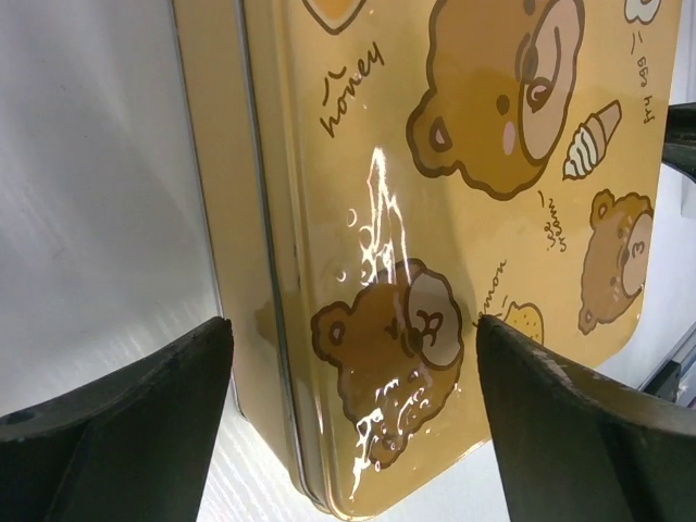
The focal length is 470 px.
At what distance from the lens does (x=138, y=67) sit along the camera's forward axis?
5.25 inches

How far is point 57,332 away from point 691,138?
0.822ft

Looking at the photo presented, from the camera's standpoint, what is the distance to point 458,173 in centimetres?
13.1

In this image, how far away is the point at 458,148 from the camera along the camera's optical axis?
0.425 feet

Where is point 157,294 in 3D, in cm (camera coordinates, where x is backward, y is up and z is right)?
(-15.5, -1.1, -6.3)

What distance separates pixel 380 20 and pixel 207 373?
0.095 meters

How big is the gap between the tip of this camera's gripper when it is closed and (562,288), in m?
0.088

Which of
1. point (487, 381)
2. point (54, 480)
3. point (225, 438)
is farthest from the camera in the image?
point (225, 438)

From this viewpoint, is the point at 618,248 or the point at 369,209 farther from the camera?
the point at 618,248

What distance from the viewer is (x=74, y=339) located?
0.474ft

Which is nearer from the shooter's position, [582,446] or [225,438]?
[582,446]

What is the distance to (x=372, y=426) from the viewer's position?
134 mm

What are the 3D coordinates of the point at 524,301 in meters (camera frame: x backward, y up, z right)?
(-0.166, -0.015, 0.063)

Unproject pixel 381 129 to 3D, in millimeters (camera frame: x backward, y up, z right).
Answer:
(-113, 31, 8)

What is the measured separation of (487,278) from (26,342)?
0.140 m

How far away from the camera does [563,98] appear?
0.502 ft

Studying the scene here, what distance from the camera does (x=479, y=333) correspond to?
0.137 meters

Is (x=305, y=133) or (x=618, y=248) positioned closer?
(x=305, y=133)

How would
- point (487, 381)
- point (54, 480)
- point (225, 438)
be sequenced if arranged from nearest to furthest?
point (54, 480), point (487, 381), point (225, 438)

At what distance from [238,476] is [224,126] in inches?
5.78

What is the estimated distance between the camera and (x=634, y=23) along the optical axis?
16.5 centimetres

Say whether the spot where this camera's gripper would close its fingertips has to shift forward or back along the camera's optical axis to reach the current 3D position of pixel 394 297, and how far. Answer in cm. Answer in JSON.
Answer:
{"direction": "back", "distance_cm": 2.3}

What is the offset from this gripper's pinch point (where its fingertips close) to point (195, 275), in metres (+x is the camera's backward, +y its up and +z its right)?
(-0.012, 0.014, -0.053)

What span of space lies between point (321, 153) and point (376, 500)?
0.341 feet

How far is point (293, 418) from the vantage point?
0.438 feet

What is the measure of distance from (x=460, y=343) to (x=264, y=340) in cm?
6.1

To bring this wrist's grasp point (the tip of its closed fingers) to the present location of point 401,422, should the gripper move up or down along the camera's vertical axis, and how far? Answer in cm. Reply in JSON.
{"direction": "down", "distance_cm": 2.9}
